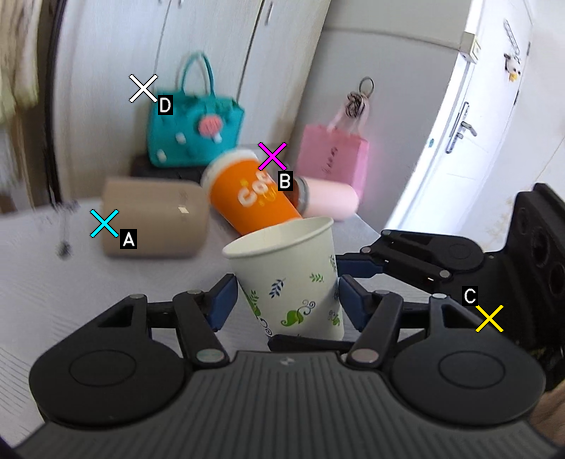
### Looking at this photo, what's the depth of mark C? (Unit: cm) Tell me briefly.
Roughly 11.0 cm.

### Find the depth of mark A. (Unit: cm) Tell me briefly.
Approximately 18.7 cm.

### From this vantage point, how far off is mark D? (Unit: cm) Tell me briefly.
I'd say 71.7 cm.

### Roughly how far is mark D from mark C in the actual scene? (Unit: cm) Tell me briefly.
Around 98.3 cm, point to point.

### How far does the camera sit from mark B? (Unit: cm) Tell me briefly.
I'd say 131.2 cm.

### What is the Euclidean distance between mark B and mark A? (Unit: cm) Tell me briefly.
Best guess: 117.1 cm.

